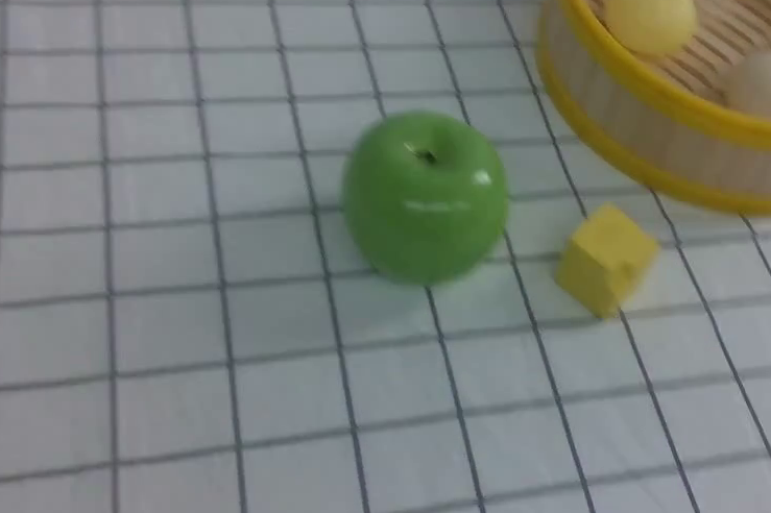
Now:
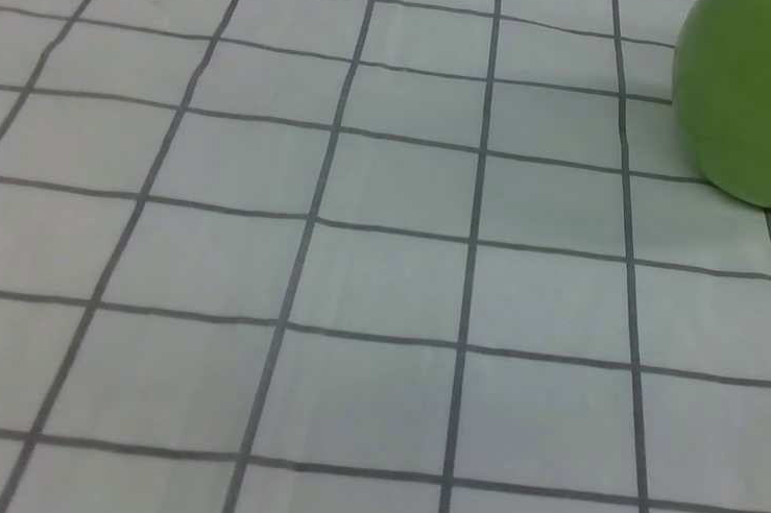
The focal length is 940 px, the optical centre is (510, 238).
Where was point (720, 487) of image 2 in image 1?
[412, 491]
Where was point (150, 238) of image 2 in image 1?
[4, 422]
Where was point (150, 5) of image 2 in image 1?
out of view
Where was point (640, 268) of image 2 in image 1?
[347, 354]
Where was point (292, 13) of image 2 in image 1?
[47, 194]
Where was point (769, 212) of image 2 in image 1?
[427, 286]
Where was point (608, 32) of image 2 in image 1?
[295, 150]
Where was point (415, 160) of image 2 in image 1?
[176, 306]
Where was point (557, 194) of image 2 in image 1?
[282, 308]
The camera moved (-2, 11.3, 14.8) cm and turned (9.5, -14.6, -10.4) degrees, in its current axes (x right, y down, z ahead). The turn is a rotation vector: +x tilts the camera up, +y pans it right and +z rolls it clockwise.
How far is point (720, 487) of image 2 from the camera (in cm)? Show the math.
Match in image 1: (412, 491)
Lens distortion: small
With the camera's turn undone = (412, 491) rotated by (-9.5, 14.6, 10.4) degrees = (592, 666)
Shift in y = 666 - 487 = 179 px
Pixels from centre = 666 - 238 = 428 px
Depth = (focal length · move down - pixels from centre · move ahead) / shift = (940 · 11.3 - 428 · 14.8) / 179 = (10622 - 6334.4) / 179 = 4287.6 / 179 = 24.0 cm
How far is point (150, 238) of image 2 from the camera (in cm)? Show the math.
Match in image 1: (4, 422)
Lens distortion: small
With the camera's turn undone = (4, 422) rotated by (-9.5, 14.6, 10.4) degrees = (232, 494)
Shift in y = 494 - 238 = 256 px
Pixels from centre = 494 - 238 = 256 px
Depth = (focal length · move down - pixels from centre · move ahead) / shift = (940 · 11.3 - 256 · 14.8) / 256 = (10622 - 3788.8) / 256 = 6833.2 / 256 = 26.7 cm
